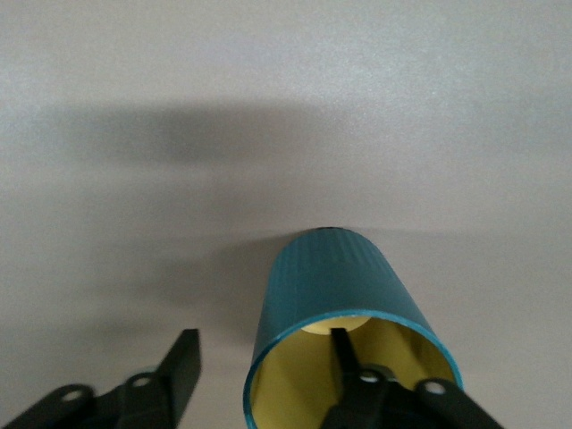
Q1. Answer this for the image: point (x=473, y=131) closer to the camera than the cup at (x=325, y=277)?
A1. No.

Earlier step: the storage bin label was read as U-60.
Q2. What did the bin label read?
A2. The bin label read U-60.

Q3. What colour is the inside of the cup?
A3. The inside of the cup is yellow.

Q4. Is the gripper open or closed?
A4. The gripper is open.

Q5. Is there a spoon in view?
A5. No, there is no spoon in view.

Q6. What's the distance from my viewpoint to point (x=510, y=230)? A rough figure will do.
A6. Around 21 centimeters.

